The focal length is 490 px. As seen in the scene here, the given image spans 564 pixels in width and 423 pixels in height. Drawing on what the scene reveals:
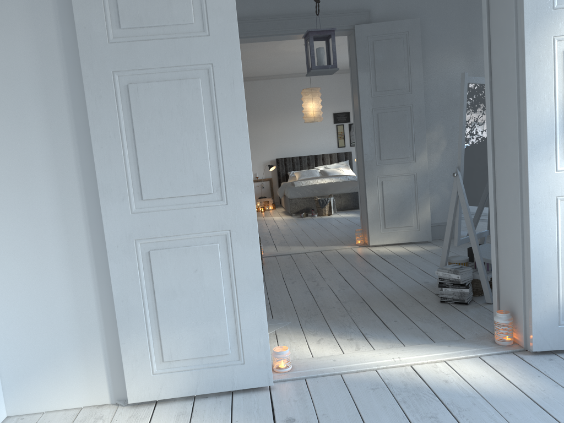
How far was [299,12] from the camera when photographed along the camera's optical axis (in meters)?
5.07

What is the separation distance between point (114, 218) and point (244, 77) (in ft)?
29.0

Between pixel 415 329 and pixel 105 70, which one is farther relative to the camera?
pixel 415 329

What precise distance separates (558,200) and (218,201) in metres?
1.57

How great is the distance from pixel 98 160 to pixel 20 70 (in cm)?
51

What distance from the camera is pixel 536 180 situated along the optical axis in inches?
89.1

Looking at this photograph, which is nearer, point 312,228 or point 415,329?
point 415,329

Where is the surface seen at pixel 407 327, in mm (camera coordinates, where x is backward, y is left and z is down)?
(-2900, -747, 635)

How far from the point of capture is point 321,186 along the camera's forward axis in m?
8.73

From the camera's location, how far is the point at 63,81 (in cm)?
210

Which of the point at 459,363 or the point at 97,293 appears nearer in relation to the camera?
the point at 97,293

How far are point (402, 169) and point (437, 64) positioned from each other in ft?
3.91

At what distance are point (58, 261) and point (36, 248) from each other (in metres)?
0.11

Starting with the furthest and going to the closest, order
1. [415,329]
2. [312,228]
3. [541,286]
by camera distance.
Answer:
1. [312,228]
2. [415,329]
3. [541,286]

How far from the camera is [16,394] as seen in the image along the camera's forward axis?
2.25 meters

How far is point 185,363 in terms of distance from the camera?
7.32 ft

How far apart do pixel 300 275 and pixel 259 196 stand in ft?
21.6

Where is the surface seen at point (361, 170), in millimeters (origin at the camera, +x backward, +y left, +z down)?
(-5421, -877, -555)

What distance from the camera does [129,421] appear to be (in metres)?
2.11

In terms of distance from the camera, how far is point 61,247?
2185mm

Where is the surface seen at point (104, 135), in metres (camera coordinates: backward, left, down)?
(-2.07, 0.75, -0.36)

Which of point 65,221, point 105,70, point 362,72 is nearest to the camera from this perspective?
point 105,70

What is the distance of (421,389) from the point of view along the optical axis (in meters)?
2.15
